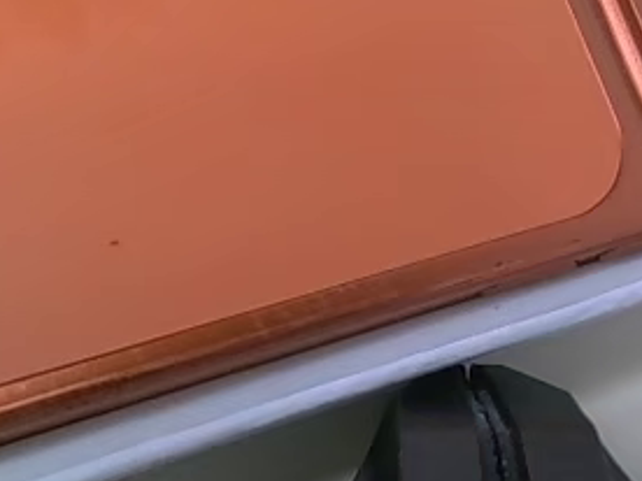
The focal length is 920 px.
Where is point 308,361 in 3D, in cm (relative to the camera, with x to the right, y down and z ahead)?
(-0.1, 1.1, 8.4)

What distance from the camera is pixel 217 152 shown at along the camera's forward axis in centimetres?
8.5

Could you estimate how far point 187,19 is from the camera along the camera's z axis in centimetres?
9.0

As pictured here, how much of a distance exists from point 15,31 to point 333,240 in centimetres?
3.5

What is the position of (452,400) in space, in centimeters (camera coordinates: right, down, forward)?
(1.2, 1.5, 8.2)

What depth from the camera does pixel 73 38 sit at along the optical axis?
8.8 cm

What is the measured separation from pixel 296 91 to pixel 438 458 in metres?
0.04

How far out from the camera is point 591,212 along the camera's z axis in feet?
0.29

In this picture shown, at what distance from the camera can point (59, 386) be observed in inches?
3.00

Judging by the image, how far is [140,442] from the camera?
0.08m

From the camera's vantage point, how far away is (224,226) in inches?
3.26

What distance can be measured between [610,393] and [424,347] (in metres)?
0.03

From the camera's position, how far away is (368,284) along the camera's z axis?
3.25 inches

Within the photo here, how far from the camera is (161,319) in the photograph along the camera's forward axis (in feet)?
0.26

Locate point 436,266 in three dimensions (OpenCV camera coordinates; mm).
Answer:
(11, 2, 84)

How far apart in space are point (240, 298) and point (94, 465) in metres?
0.02

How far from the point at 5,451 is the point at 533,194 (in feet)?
0.17

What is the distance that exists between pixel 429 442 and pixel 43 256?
0.04 meters
